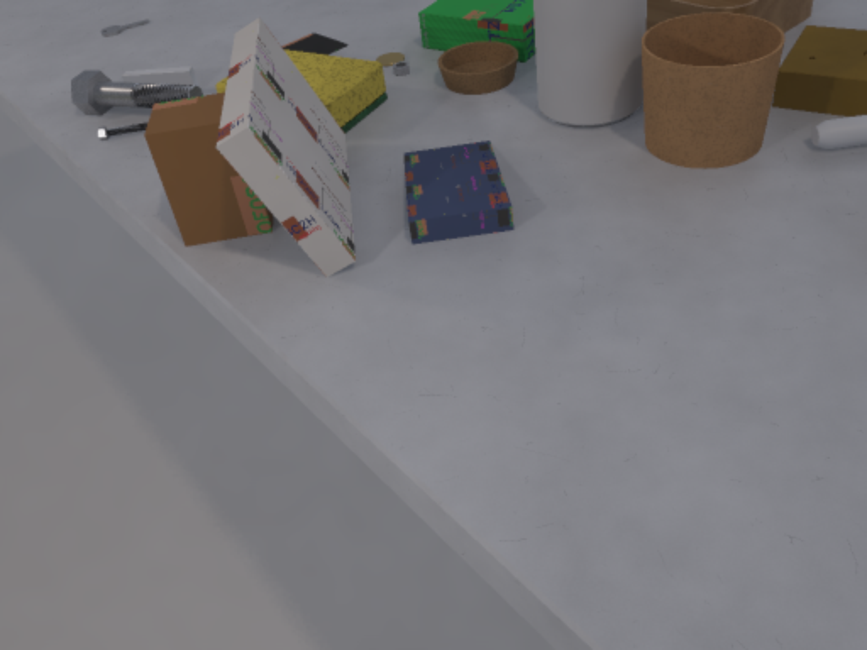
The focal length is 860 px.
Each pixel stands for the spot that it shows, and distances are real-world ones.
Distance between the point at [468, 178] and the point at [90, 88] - 0.350 m
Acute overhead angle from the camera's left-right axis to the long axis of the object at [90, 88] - 20°
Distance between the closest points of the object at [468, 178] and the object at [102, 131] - 0.212 m
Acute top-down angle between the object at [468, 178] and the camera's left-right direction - 86°
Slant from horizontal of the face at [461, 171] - 8°
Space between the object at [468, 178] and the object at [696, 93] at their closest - 0.098 m
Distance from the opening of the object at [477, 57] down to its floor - 0.014 m
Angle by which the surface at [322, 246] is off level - 90°
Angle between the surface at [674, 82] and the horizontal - 86°
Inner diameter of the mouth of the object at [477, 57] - 0.056 m
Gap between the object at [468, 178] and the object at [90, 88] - 0.190 m
